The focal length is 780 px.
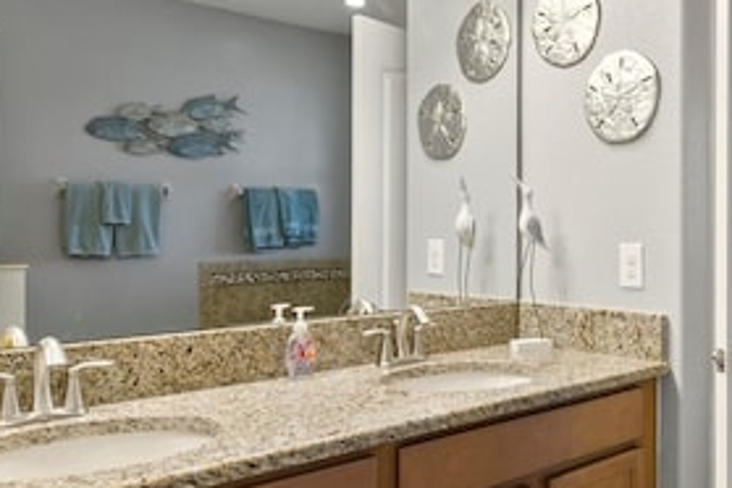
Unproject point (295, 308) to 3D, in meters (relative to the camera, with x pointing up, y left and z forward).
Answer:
(-0.16, 0.16, 2.09)

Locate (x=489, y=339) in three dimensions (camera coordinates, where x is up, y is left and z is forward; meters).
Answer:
(-0.30, -0.39, 2.42)

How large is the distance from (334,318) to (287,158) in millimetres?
435

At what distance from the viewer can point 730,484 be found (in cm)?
178

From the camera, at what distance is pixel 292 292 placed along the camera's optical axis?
2101mm

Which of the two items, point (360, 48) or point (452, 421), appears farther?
point (360, 48)

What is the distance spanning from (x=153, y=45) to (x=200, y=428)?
2.84 feet

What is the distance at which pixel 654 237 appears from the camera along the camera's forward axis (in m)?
2.07

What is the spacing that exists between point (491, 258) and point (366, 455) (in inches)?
43.4

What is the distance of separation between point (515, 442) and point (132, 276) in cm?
92

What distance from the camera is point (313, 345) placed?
205cm

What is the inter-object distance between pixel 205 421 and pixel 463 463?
1.68ft

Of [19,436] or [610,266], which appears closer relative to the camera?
[19,436]

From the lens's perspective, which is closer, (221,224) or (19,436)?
(19,436)

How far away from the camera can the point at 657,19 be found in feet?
6.79

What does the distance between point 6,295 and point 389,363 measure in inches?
34.7

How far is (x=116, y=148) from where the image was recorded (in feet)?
6.14

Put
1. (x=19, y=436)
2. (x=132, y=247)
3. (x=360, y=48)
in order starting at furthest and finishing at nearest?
(x=360, y=48) > (x=132, y=247) > (x=19, y=436)

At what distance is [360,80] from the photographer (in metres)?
2.25

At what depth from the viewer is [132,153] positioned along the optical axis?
1.89 metres

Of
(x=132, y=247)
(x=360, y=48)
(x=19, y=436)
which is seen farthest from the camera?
(x=360, y=48)

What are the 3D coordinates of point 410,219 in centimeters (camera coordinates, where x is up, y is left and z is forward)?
(8, -15, 239)

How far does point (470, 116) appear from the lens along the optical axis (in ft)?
8.11
